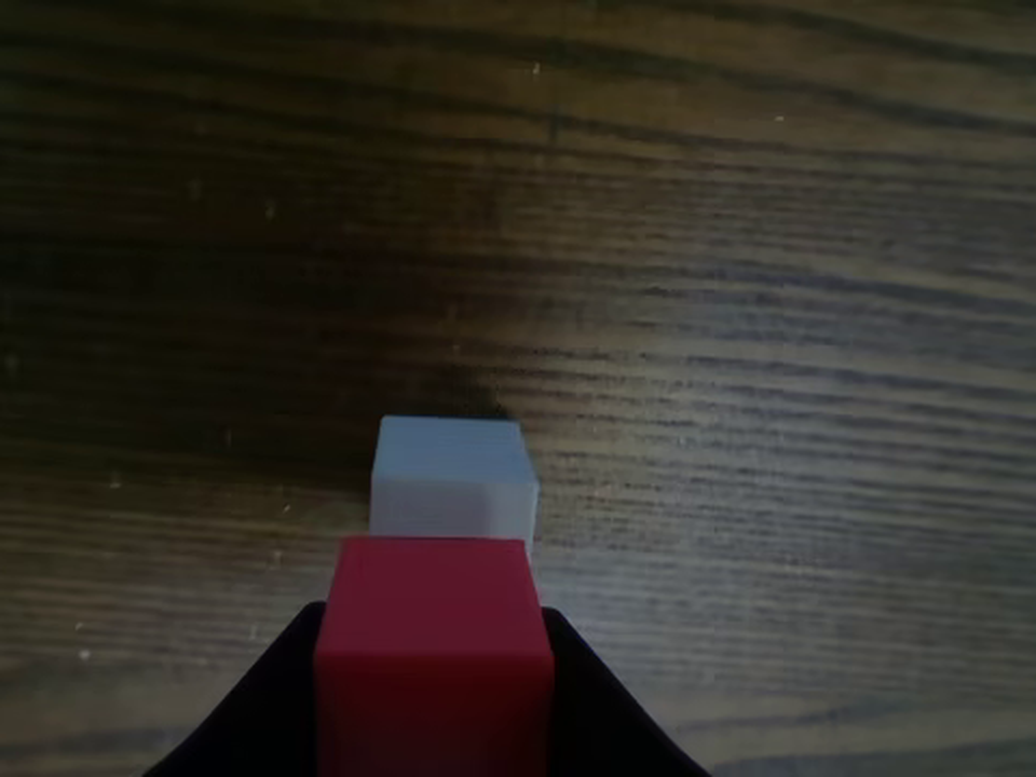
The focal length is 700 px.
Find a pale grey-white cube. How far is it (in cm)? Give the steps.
Pixel: (454, 475)
Endpoints: (372, 469), (537, 487)
Size in pixels = √((537 − 372)² + (487 − 469)²) = 166 px
Physical size ≈ 2.6 cm
Depth = focal length × physical size ÷ size in pixels = 700 × 2.6 ÷ 166 = 11.0 cm
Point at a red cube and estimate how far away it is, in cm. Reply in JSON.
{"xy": [432, 616], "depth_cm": 8.4}
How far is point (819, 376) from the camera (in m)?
0.13
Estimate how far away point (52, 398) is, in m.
0.13
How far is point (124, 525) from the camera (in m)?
0.14
